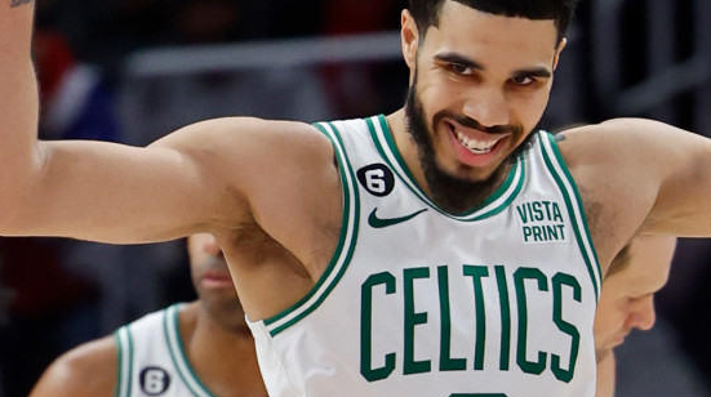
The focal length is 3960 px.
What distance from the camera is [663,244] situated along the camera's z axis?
8603 millimetres

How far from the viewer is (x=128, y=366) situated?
9714 millimetres

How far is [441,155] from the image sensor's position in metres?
6.97

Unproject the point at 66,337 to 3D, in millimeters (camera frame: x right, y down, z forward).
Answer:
(-1102, 529, 15144)

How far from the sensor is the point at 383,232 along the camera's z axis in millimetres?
6896

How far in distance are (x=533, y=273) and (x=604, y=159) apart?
521 millimetres

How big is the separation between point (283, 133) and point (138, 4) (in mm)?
10528

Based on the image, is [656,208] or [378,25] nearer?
[656,208]

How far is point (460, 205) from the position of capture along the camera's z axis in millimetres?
7013

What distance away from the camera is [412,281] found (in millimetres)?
6824

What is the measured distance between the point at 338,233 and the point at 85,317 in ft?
27.5

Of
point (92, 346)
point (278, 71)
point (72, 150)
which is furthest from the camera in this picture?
point (278, 71)

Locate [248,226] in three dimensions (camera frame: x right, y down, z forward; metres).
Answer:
(-0.19, 0.05, 6.94)

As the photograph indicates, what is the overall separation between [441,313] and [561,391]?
0.95 feet

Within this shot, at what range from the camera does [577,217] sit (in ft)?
23.6

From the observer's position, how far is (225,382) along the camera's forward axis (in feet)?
31.9

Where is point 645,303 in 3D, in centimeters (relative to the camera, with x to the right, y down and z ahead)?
(66, 24, 901)

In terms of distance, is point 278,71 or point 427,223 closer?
point 427,223

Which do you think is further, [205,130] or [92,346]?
[92,346]

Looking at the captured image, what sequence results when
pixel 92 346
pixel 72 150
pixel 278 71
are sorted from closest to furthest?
pixel 72 150
pixel 92 346
pixel 278 71

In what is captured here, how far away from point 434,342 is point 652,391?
834 centimetres

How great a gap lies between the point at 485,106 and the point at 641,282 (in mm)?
2031

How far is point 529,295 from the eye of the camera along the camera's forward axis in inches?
272
